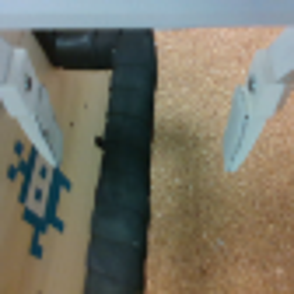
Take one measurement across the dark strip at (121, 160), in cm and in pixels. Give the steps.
Actual size ≈ 2.4 cm
Edge pixels: (104, 159), (150, 164)
Size in the image = √((150 − 104)² + (164 − 159)²) = 46 px
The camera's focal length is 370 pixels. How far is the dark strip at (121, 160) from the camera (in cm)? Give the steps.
Distance = focal length × actual size / size in the image = 370 × 2.4 / 46 = 19.3 cm
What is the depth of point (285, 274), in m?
0.281
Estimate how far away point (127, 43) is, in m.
0.238
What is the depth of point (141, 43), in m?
0.235
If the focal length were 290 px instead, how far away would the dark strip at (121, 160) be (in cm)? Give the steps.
Distance = focal length × actual size / size in the image = 290 × 2.4 / 46 = 15.1 cm
